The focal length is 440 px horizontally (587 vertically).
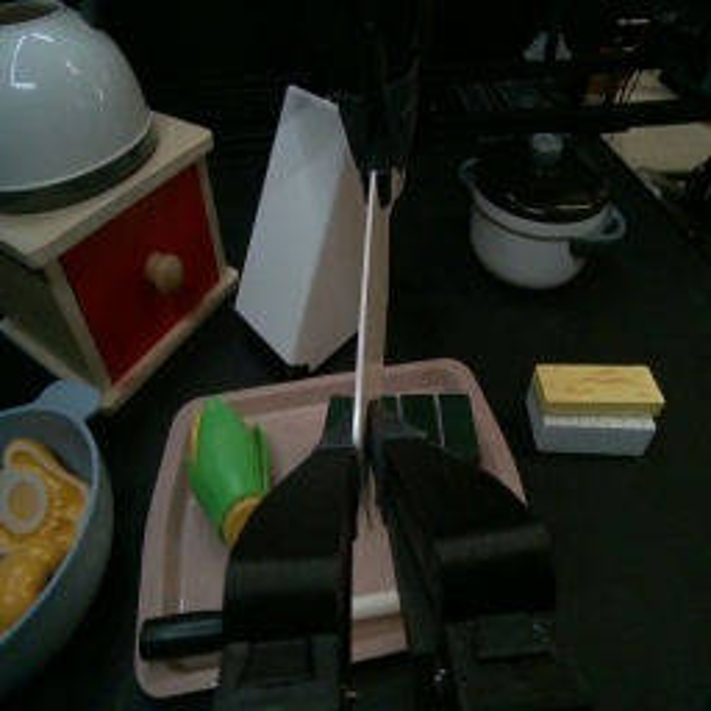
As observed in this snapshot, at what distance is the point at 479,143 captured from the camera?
533 millimetres

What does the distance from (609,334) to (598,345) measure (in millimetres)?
16

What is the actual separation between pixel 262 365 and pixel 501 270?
198mm

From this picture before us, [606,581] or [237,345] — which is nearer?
[606,581]

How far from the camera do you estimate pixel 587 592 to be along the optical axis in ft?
0.726

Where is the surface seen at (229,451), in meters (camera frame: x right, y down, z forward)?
(-0.070, 0.038, 0.238)

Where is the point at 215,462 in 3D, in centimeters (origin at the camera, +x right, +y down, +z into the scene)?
(-7.7, 4.2, 23.5)

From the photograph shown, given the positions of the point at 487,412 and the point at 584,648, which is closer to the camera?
the point at 584,648

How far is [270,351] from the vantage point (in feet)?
1.017

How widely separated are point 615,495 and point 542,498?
0.141 feet

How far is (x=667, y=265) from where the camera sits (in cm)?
38.5

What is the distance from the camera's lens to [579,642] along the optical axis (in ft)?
0.683

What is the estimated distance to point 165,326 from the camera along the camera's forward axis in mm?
326

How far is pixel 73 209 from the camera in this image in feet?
0.843

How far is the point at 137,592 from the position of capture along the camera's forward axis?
0.747 feet

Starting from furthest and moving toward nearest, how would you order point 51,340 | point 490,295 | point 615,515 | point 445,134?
point 445,134, point 490,295, point 51,340, point 615,515

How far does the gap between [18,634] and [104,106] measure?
214 mm

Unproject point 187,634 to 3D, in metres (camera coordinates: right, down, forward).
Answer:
(-0.078, 0.095, 0.198)

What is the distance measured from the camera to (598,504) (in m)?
0.250

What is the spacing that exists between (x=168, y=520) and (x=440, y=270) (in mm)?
261

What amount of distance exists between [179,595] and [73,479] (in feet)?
0.249

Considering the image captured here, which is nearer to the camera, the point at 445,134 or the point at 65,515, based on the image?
the point at 65,515

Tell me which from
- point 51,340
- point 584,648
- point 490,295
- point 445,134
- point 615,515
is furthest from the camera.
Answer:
point 445,134
